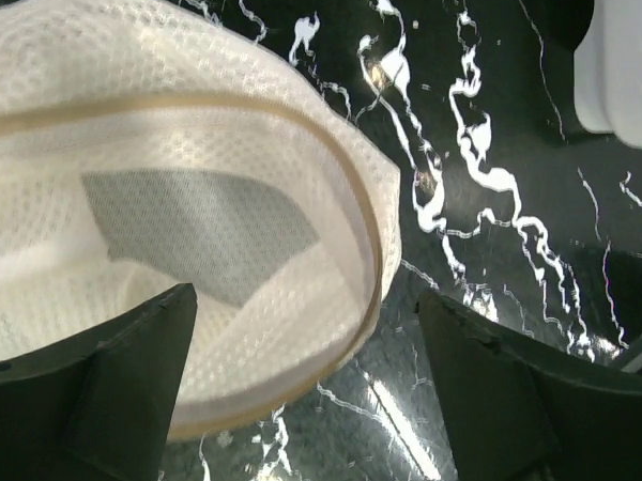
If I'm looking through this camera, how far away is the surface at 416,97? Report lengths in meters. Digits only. 0.211
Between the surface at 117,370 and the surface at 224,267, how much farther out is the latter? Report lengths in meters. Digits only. 0.098
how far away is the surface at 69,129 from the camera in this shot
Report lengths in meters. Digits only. 0.161
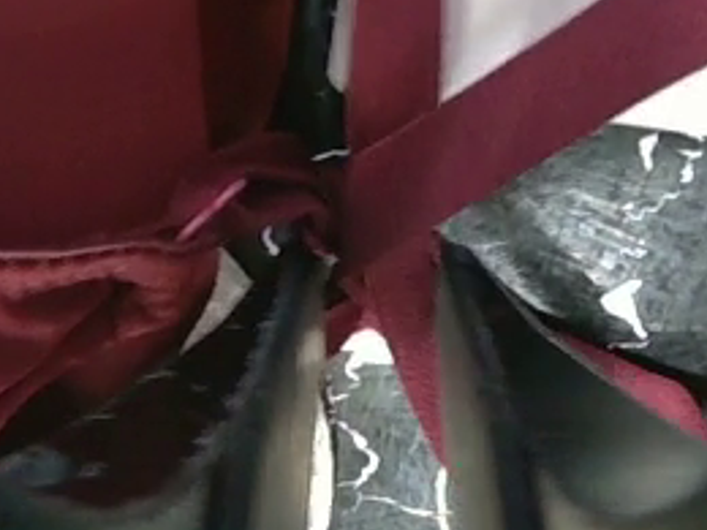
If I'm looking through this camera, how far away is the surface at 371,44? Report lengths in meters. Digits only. 0.129
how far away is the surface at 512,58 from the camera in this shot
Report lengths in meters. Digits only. 0.129
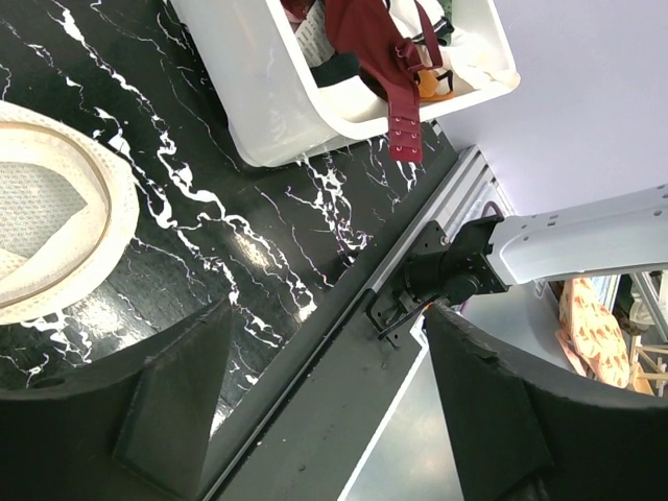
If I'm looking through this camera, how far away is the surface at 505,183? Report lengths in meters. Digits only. 0.755
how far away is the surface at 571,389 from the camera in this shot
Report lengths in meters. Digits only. 0.069
